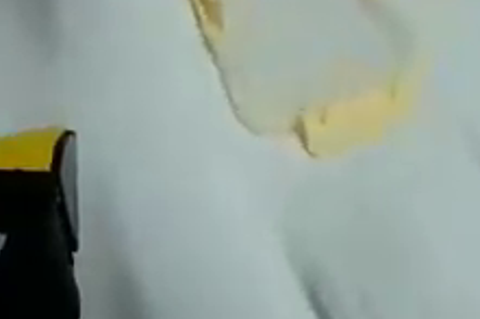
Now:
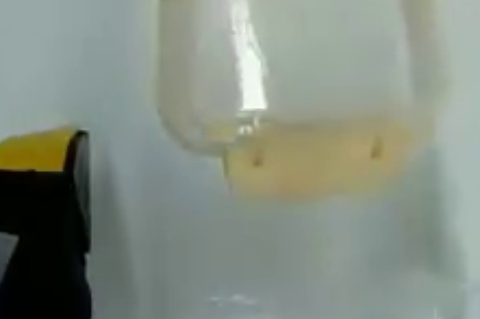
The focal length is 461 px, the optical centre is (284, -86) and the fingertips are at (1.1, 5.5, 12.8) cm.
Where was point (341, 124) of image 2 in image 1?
[362, 89]
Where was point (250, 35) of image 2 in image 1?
[279, 59]
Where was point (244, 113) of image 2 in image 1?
[297, 107]
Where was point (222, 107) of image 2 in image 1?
[281, 105]
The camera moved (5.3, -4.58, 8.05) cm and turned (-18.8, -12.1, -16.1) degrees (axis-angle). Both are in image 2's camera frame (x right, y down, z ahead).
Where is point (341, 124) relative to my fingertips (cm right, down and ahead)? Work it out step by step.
Match in image 1: (362, 89)
Lens distortion: large, but it has little effect on this depth
Corrected for the turn = (362, 89) rotated by (18.8, 12.1, 16.1) degrees = (426, -37)
Parallax in y = -37 - 124 = -161 px
Pixels from centre = -37 - (-86) = 49 px
Depth = (focal length * move down - pixels from centre * move ahead) / parallax = (461 * (-4.58) - 49 * 8.05) / (-161) = (-2111.38 - 394.45) / (-161) = -2505.83 / (-161) = 15.6 cm
Right of the camera ~ 2.1 cm
Down from the camera ~ 7.7 cm
From the fingertips = (right, down, depth) - fingertips = (2.1, 7.7, 15.6) - (1.1, 5.5, 12.8) = (1.0, 2.2, 2.8) cm
Between the fingers? no
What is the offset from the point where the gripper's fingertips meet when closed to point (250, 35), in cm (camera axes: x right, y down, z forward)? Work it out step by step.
Match in image 1: (279, 59)
Lens distortion: small
Corrected for the turn = (279, 59) rotated by (18.8, 12.1, 16.1) degrees = (357, -88)
Parallax in y = -88 - 35 = -123 px
Pixels from centre = -88 - (-86) = -2 px
Depth = (focal length * move down - pixels from centre * move ahead) / parallax = (461 * (-4.58) - (-2) * 8.05) / (-123) = (-2111.38 - (-16.1)) / (-123) = -2095.28 / (-123) = 17.0 cm
Right of the camera = (x - centre x) * depth / focal length = (250 - 284) * 17.0 / 461 = -1.3 cm
Down from the camera = (y - centre y) * depth / focal length = (35 - (-86)) * 17.0 / 461 = 4.5 cm
From the fingertips = (right, down, depth) - fingertips = (-1.3, 4.5, 17.0) - (1.1, 5.5, 12.8) = (-2.4, -1.0, 4.2) cm
Between the fingers? no
